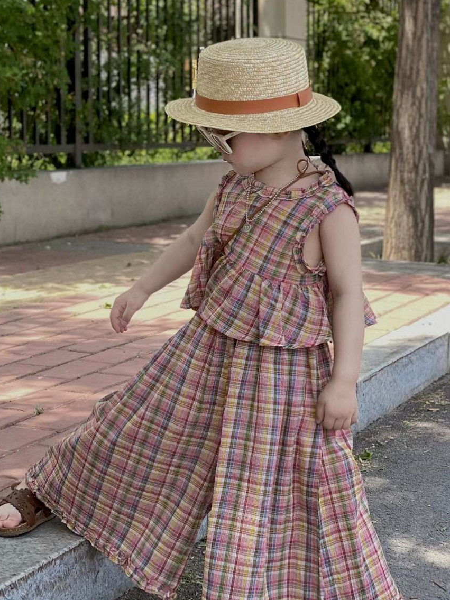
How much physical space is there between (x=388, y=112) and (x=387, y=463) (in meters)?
12.9

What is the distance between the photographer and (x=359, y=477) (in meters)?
2.80

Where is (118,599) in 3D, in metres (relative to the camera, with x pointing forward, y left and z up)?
(3.10, 0.28, -0.79)

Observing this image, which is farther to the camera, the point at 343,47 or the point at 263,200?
the point at 343,47

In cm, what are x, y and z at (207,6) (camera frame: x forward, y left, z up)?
(1164, 18, 297)

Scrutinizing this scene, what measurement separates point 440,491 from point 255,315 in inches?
58.1

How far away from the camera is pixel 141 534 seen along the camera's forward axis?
286cm

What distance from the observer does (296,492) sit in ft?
9.08

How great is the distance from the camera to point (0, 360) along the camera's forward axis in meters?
4.98

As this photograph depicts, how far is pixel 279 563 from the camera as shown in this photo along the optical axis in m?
2.74

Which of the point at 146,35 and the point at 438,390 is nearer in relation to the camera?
the point at 438,390

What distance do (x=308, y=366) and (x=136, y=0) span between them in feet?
27.4

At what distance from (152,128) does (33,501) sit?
837 cm

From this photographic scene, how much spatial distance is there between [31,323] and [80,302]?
630 millimetres

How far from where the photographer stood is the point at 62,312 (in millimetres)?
6142

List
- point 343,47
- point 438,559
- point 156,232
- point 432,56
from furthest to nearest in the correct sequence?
point 343,47 > point 156,232 > point 432,56 > point 438,559

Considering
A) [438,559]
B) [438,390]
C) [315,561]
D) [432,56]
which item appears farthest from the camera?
[432,56]

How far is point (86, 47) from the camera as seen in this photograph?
9.94 meters

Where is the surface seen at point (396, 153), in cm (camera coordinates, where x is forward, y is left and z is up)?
(795, -118, 101)

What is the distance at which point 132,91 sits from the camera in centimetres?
1070

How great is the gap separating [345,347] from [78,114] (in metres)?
7.45

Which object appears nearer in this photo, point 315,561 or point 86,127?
point 315,561

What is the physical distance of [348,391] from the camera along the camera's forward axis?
269cm
